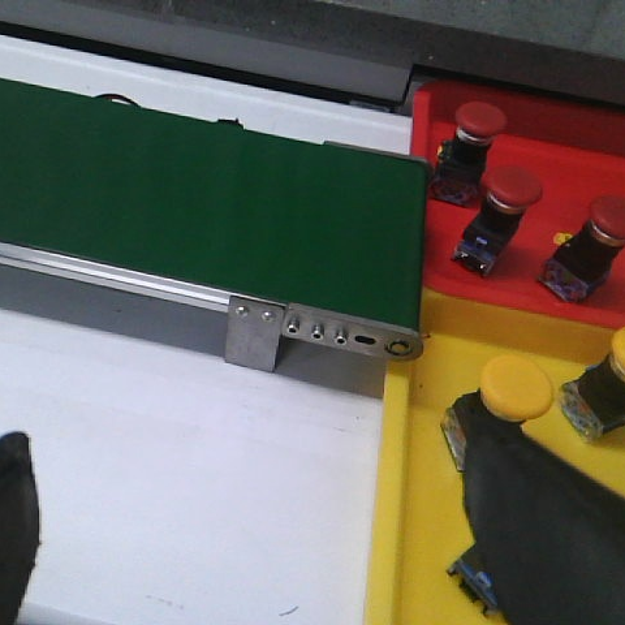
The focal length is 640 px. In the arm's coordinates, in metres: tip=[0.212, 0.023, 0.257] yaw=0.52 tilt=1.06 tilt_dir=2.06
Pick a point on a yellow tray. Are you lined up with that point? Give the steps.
Yellow tray: pixel (419, 530)
Going straight down, the gripper lands: below the image
Offset right in the image ≈ 0.104 m
Offset up in the image ≈ 0.083 m
Image right, in the arm's axes = (cos(yaw), sin(yaw)) = (cos(0.52), sin(0.52)) = (0.868, 0.497)
Image up, in the arm's axes = (-sin(yaw), cos(yaw)) = (-0.497, 0.868)
Move = offset right × image right + offset up × image up = 0.104 × (0.868, 0.497) + 0.083 × (-0.497, 0.868) = (0.049, 0.124) m
Goal = tip + move = (0.212, 0.023) + (0.049, 0.124) = (0.261, 0.147) m
Distance to move = √(0.049² + 0.124²) = 0.133 m
Lined up (within 0.02 m)? 0.133 ≥ 0.02, so no
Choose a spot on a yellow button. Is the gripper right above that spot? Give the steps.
Yellow button: pixel (514, 387)
Going straight down, the gripper lands: below the image
Offset right in the image ≈ 0.143 m
Offset up in the image ≈ 0.130 m
Image right, in the arm's axes = (cos(yaw), sin(yaw)) = (cos(0.52), sin(0.52)) = (0.868, 0.497)
Image up, in the arm's axes = (-sin(yaw), cos(yaw)) = (-0.497, 0.868)
Move = offset right × image right + offset up × image up = 0.143 × (0.868, 0.497) + 0.130 × (-0.497, 0.868) = (0.060, 0.184) m
Goal = tip + move = (0.212, 0.023) + (0.060, 0.184) = (0.272, 0.207) m
Distance to move = √(0.060² + 0.184²) = 0.194 m
Lined up (within 0.02 m)? 0.194 ≥ 0.02, so no
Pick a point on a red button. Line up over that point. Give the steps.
Red button: pixel (477, 117)
Going straight down, the gripper lands: below the image
Offset right in the image ≈ 0.177 m
Offset up in the image ≈ 0.359 m
Image right, in the arm's axes = (cos(yaw), sin(yaw)) = (cos(0.52), sin(0.52)) = (0.868, 0.497)
Image up, in the arm's axes = (-sin(yaw), cos(yaw)) = (-0.497, 0.868)
Move = offset right × image right + offset up × image up = 0.177 × (0.868, 0.497) + 0.359 × (-0.497, 0.868) = (-0.025, 0.400) m
Goal = tip + move = (0.212, 0.023) + (-0.025, 0.400) = (0.187, 0.423) m
Distance to move = √((-0.025)² + 0.400²) = 0.401 m
Lined up before moving (within 0.02 m)? 0.401 ≥ 0.02, so no
